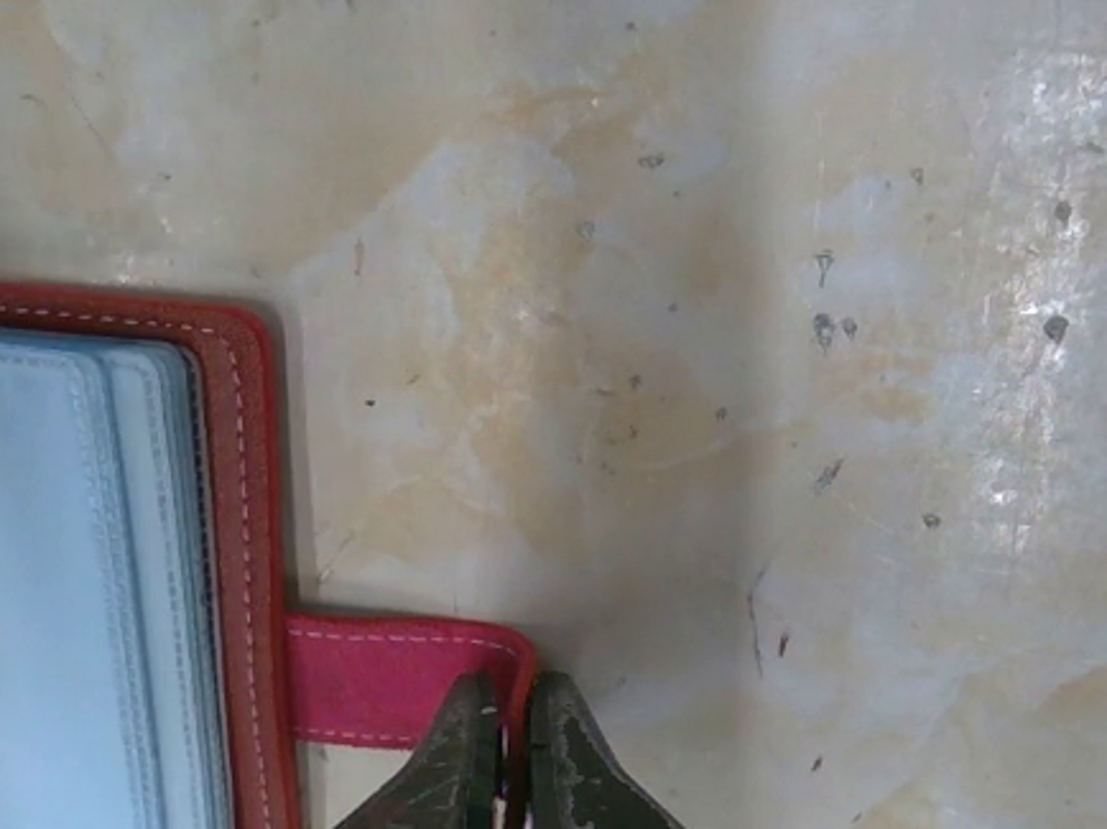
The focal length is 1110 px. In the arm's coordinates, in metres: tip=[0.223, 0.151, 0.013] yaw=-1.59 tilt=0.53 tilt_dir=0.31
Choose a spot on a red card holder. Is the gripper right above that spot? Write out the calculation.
Red card holder: pixel (330, 677)
Going straight down, the gripper lands at: (525, 686)
Gap right in the picture ≈ -0.026 m
Gap up in the picture ≈ 0.001 m
Picture right, in the arm's axes = (cos(yaw), sin(yaw)) = (cos(-1.59), sin(-1.59)) = (-0.019, -1.000)
Picture up, in the arm's axes = (-sin(yaw), cos(yaw)) = (1.000, -0.019)
Move = gap right * picture right + gap up * picture up = -0.026 * (-0.019, -1.000) + 0.001 * (1.000, -0.019) = (0.001, 0.026) m
Target = tip + move = (0.223, 0.151) + (0.001, 0.026) = (0.224, 0.177) m
Length of the move = sqrt(0.001^2 + 0.026^2) = 0.026 m
Lined up (within 0.02 m)? 0.026 >= 0.02, so no
